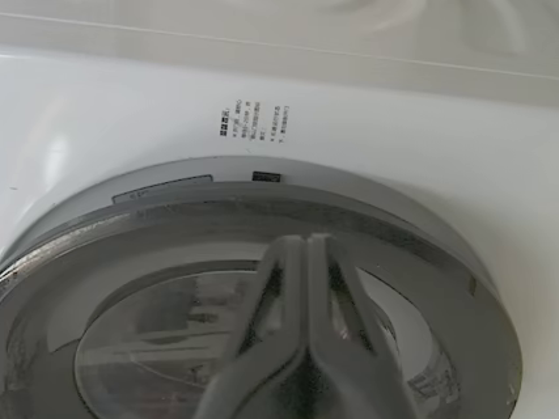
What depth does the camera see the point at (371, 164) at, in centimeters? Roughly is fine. 47 cm
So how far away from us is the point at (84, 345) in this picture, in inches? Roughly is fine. 22 in
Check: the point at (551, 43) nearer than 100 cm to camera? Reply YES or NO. YES
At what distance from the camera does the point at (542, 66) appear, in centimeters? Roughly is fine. 51 cm
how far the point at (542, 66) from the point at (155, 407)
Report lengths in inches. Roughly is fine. 19 in
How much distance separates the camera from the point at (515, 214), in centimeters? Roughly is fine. 50 cm
